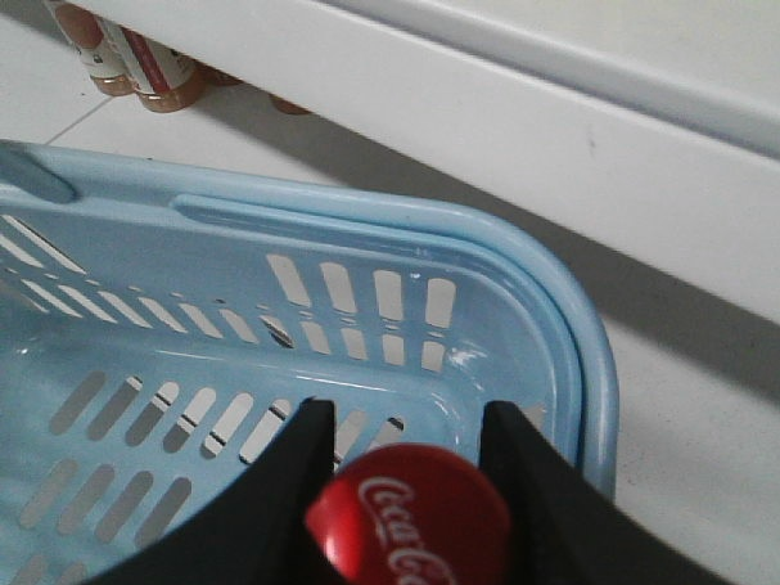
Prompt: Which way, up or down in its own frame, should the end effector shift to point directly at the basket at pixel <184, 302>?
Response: Move the gripper down.

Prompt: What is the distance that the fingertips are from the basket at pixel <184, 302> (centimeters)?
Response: 19.2 centimeters, roughly.

